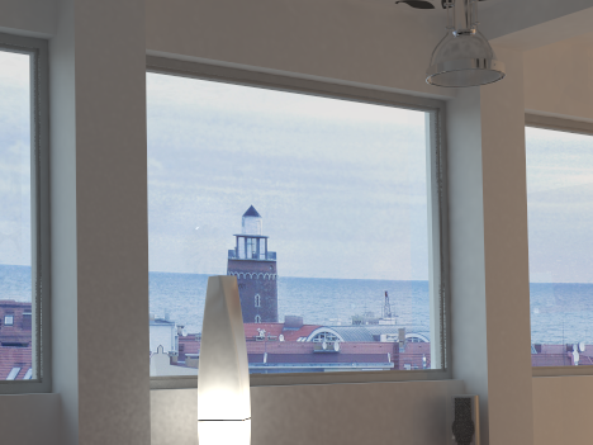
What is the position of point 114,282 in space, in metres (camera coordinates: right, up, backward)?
(-0.90, -0.29, -5.49)

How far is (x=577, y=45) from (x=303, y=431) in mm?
3550

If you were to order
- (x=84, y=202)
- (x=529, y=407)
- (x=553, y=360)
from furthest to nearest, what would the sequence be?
(x=553, y=360) > (x=529, y=407) > (x=84, y=202)

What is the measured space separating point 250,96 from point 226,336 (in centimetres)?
160

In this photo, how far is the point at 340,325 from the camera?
6756 millimetres

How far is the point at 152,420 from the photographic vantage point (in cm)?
576

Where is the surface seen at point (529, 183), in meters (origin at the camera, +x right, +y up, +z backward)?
(1.59, 0.26, -7.89)

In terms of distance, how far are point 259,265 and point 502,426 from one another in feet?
6.25

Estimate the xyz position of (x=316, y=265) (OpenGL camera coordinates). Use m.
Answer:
(0.11, -0.26, -6.69)

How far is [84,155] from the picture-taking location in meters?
5.47

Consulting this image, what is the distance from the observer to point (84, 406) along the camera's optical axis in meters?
5.31

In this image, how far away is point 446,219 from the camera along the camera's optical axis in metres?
7.34

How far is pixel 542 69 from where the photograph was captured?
7.89m

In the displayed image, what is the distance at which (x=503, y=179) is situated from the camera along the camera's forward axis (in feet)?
23.8

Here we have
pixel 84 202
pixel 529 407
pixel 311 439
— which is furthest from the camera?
pixel 529 407

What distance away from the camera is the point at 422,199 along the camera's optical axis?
7.27 m

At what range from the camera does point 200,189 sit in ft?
20.5

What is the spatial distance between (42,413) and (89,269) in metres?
0.75

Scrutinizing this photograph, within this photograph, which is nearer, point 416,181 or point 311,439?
point 311,439

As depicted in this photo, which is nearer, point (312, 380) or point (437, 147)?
point (312, 380)

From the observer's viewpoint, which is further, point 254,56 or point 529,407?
point 529,407

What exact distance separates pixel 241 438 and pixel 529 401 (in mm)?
2436

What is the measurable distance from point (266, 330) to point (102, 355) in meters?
1.28
